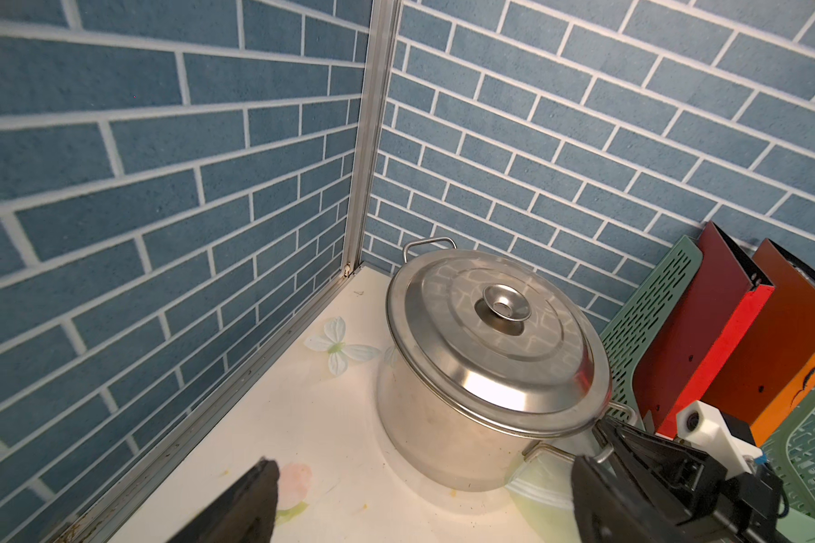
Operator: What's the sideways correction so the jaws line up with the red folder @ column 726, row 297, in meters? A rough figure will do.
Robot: 0.33 m to the right.
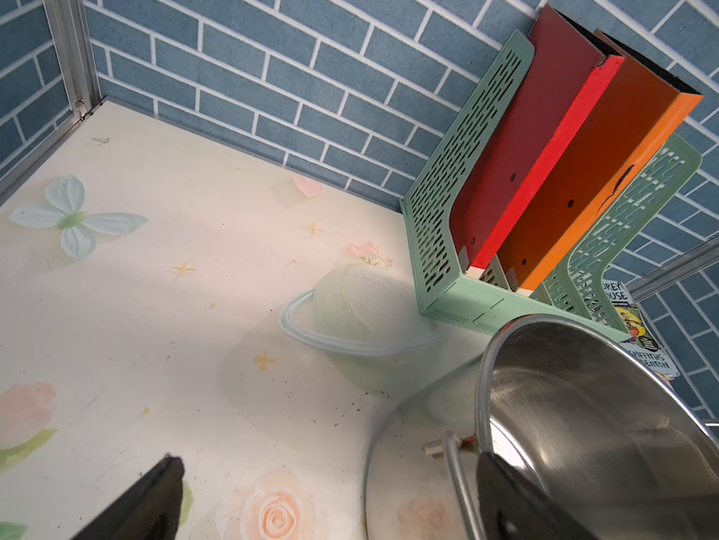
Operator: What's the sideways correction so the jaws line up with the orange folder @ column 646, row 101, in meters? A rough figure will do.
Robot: 0.29 m to the right.
